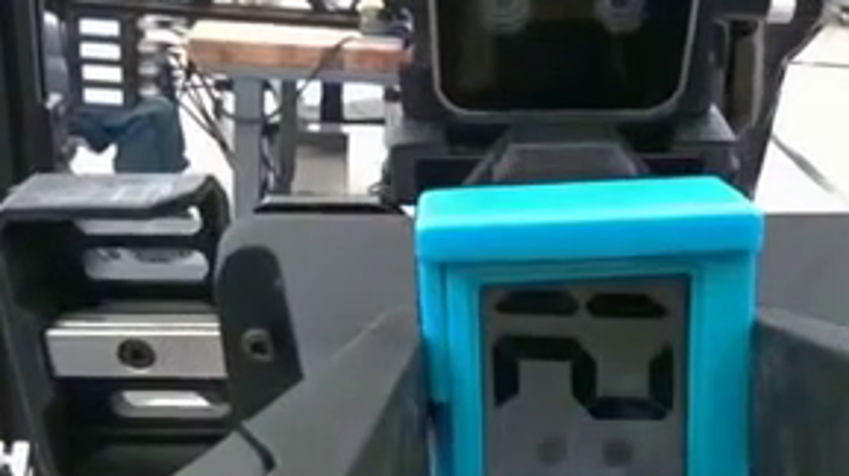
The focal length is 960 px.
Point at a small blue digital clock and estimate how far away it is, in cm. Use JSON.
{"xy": [583, 274], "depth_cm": 9.2}
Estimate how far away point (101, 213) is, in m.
0.149
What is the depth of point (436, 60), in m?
0.151
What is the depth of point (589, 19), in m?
0.151
